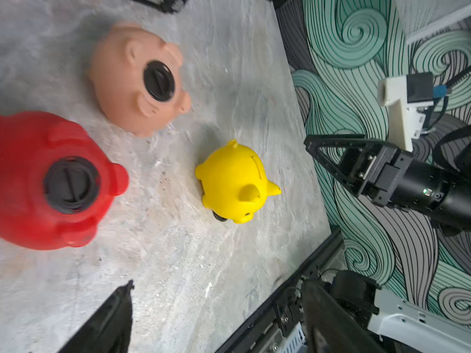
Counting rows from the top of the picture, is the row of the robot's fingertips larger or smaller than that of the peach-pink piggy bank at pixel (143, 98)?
The row number is larger for the robot's fingertips.
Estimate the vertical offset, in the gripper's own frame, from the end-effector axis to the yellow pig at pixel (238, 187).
The up/down move of the end effector in its own frame that lines it up with the yellow pig at pixel (238, 187) is 9.8 cm down.
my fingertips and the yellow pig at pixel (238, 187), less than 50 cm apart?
yes
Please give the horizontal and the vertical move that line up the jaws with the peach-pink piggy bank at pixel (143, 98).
Move 8.1 cm left and 3.4 cm up to align with the peach-pink piggy bank at pixel (143, 98).
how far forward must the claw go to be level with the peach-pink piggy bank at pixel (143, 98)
About 19.3 cm, forward only.
